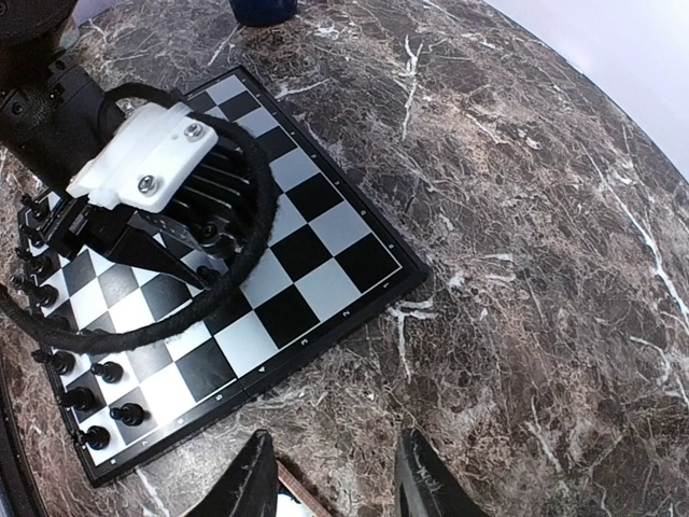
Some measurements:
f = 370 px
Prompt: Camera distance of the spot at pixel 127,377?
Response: roughly 217 mm

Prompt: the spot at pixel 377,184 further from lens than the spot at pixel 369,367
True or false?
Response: true

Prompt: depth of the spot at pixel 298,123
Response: roughly 296 mm

